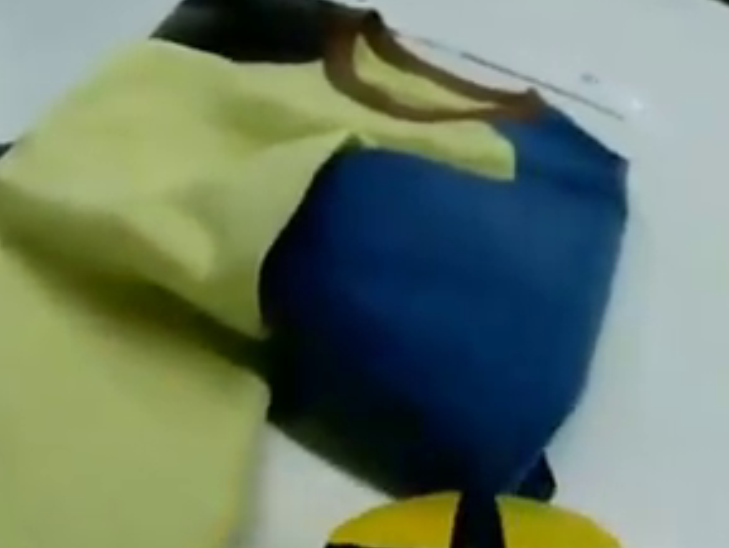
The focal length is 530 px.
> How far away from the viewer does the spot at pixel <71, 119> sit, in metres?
The spot at pixel <71, 119> appears at a camera distance of 0.183 m.
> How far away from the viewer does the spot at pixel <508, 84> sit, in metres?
The spot at pixel <508, 84> appears at a camera distance of 0.297 m.
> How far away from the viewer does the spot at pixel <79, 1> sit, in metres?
The spot at pixel <79, 1> appears at a camera distance of 0.426 m.
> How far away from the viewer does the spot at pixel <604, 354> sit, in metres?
The spot at pixel <604, 354> appears at a camera distance of 0.162 m.
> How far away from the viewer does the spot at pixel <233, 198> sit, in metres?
The spot at pixel <233, 198> appears at a camera distance of 0.140 m.
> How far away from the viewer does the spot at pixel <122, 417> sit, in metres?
The spot at pixel <122, 417> appears at a camera distance of 0.131 m.
